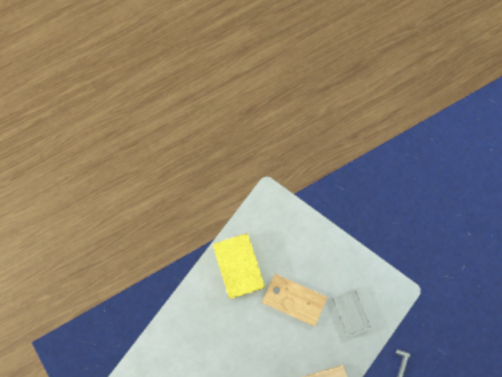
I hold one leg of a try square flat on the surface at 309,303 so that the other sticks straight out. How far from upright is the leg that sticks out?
0 deg.
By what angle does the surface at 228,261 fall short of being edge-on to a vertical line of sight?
90 deg.
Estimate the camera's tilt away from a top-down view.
13 deg.
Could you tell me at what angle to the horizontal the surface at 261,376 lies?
0 deg.
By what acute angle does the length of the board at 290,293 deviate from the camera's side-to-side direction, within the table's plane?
25 deg.
